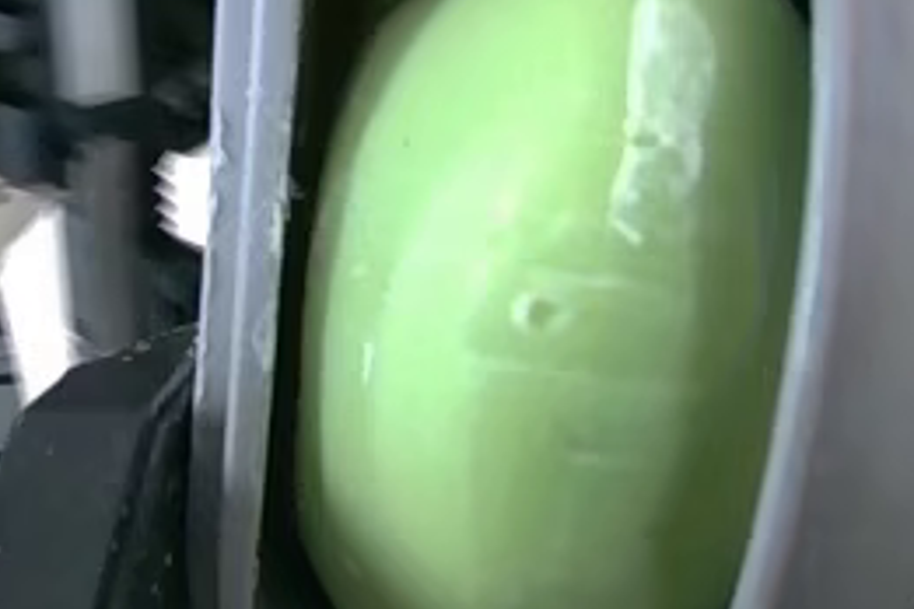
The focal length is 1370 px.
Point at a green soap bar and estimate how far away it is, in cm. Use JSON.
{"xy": [551, 285], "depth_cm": 5.8}
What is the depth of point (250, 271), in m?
0.067
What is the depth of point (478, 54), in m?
0.065
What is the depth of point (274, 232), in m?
0.068
